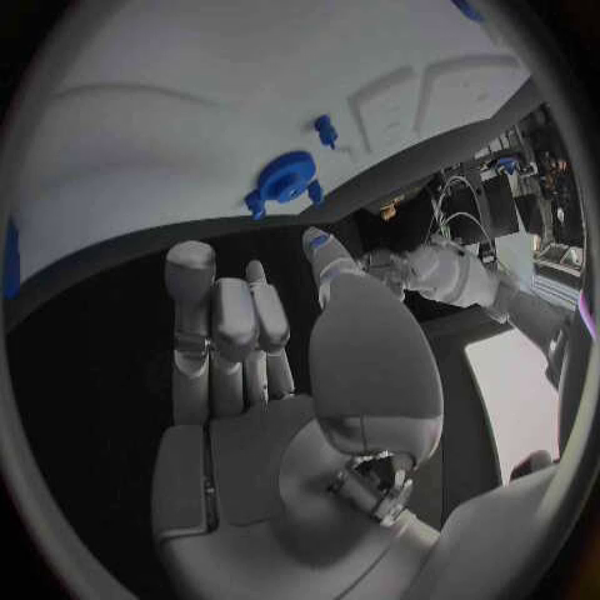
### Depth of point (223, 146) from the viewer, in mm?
85 millimeters

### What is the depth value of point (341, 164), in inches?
7.2 inches

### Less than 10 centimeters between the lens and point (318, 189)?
no

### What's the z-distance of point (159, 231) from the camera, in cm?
13.4 centimeters

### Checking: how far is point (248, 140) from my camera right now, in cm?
9.1 centimeters

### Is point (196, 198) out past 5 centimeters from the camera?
yes

